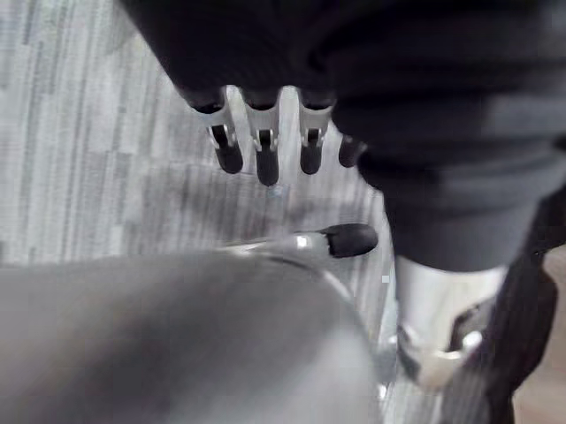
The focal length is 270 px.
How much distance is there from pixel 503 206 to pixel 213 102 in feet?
0.377

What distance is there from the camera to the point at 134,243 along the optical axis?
21.73 inches

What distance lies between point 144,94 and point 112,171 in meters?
0.171

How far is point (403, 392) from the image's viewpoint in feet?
1.870

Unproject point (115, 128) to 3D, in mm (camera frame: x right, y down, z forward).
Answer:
(-359, -186, 546)

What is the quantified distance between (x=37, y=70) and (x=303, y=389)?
77.1 cm

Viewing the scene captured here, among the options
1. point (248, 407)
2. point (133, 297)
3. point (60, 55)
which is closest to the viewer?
point (248, 407)

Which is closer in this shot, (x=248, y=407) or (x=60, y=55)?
(x=248, y=407)

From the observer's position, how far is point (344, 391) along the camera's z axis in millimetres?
116

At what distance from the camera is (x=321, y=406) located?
0.109 meters

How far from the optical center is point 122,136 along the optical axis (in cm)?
54.8

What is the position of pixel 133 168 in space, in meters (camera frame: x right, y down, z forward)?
(-0.326, -0.106, 0.550)

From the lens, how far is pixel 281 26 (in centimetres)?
6.1

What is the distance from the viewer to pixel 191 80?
0.297 feet

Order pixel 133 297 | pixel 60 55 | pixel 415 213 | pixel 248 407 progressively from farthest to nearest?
pixel 60 55 > pixel 133 297 > pixel 248 407 > pixel 415 213

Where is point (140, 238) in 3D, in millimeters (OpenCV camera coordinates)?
(-312, 38, 552)

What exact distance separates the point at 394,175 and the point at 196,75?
2.77 inches

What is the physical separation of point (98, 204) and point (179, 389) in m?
0.592

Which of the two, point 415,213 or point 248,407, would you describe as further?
point 248,407

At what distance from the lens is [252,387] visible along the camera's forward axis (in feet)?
0.341

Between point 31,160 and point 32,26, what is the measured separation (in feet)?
0.902

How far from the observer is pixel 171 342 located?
106 mm

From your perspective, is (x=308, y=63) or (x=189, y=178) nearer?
(x=308, y=63)
